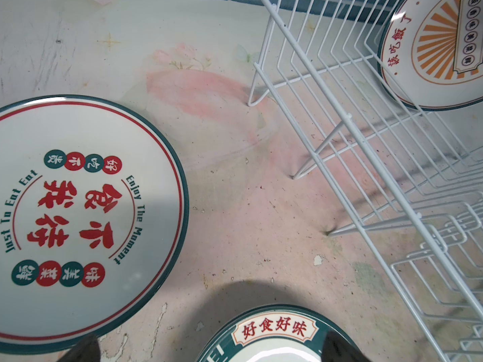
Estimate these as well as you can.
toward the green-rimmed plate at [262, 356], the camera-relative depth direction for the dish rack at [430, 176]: closer
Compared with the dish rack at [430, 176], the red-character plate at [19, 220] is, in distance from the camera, closer.
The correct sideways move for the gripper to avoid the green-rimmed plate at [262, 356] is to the left.
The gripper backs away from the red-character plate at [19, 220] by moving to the right.
